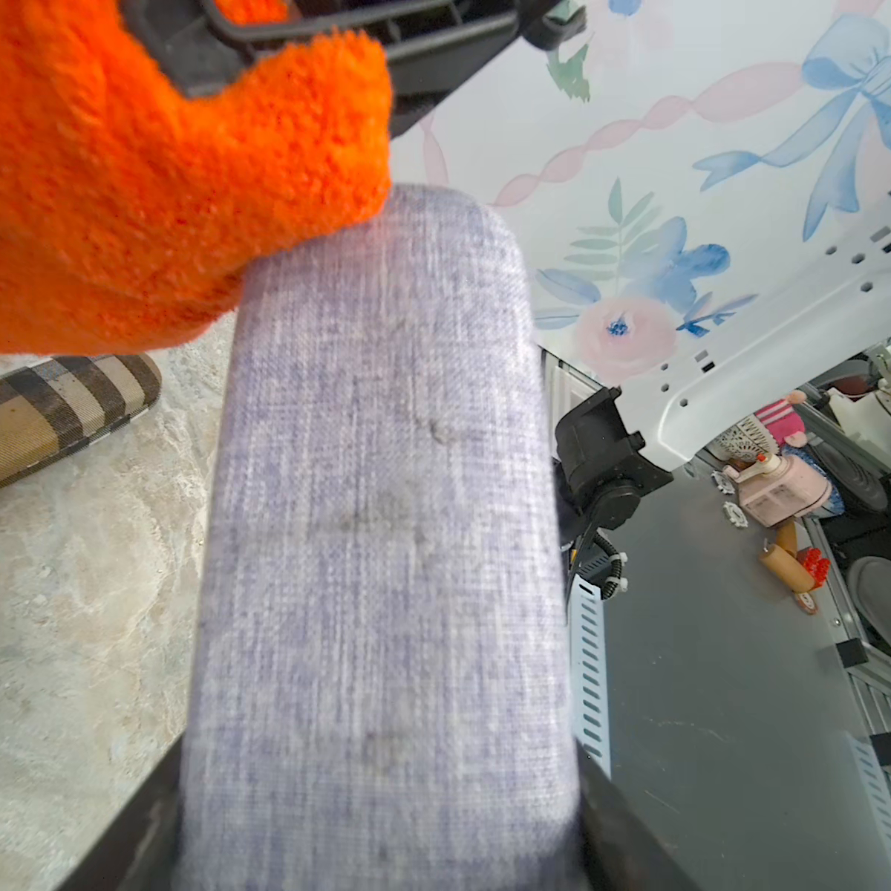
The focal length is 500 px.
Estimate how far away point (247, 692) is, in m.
0.071
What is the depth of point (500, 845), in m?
0.063
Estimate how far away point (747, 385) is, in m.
0.326
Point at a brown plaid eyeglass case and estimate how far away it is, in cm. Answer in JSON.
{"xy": [14, 425], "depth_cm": 30.5}
